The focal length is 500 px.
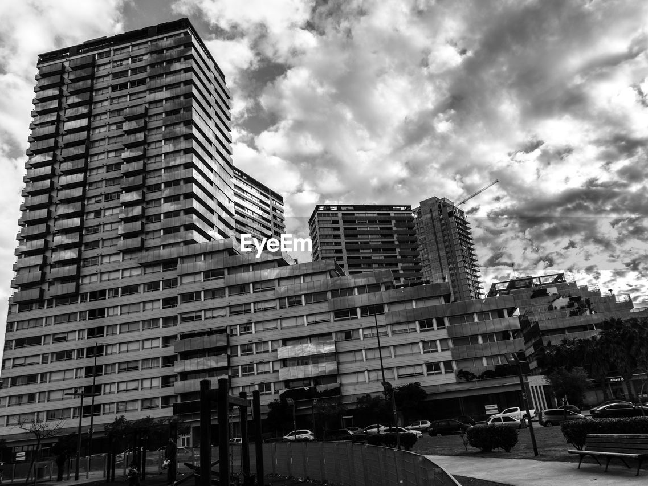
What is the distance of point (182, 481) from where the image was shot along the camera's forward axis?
43.9 feet

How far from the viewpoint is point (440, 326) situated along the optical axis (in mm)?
71837

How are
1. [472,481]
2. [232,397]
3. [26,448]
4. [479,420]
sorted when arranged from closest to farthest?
[232,397] → [472,481] → [479,420] → [26,448]

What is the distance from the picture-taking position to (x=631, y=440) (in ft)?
44.2

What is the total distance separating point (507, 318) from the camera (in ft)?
230

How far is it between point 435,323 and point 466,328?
174 inches

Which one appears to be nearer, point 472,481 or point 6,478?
point 472,481

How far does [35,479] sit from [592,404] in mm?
72883

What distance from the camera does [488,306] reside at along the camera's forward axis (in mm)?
71103

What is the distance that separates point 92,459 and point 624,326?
62297 millimetres

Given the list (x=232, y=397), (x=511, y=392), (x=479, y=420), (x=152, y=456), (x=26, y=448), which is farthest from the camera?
(x=26, y=448)

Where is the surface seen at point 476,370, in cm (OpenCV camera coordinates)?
(2109, 1771, 6863)

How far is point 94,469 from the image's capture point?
4721 cm

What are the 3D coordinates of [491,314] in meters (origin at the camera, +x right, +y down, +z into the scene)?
(24.17, 10.38, 71.40)

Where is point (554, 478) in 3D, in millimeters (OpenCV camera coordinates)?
(6443, 6622, 13815)

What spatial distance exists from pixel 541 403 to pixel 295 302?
37.3 metres

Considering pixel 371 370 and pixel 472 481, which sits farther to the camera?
pixel 371 370

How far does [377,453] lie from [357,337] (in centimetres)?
6145

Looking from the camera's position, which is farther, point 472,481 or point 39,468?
point 39,468

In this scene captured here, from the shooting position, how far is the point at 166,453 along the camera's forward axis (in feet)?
112

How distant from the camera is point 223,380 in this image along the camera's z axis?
1078 centimetres

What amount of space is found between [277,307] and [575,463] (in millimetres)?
64160

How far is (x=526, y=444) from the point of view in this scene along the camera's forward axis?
82.2 feet
